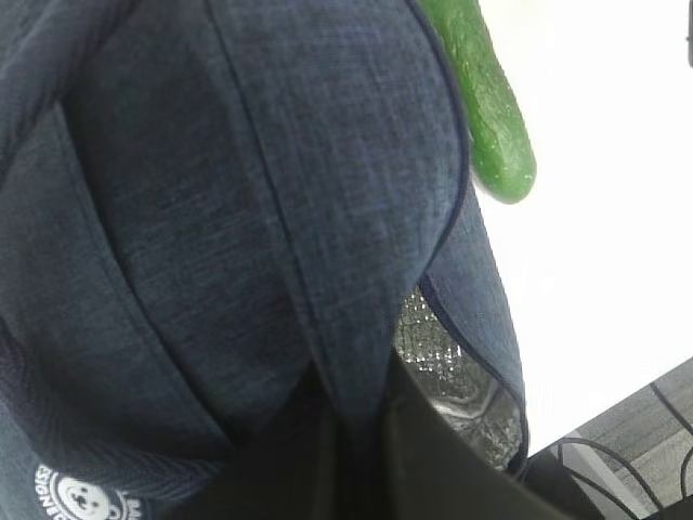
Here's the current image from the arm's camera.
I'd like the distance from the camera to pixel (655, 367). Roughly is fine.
39 cm
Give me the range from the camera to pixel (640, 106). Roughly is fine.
32 cm
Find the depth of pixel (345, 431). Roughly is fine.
9 cm
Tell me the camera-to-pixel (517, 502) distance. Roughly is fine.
6 cm
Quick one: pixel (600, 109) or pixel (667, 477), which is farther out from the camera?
pixel (667, 477)
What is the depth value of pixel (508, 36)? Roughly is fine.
30 cm
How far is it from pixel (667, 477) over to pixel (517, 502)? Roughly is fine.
171 cm
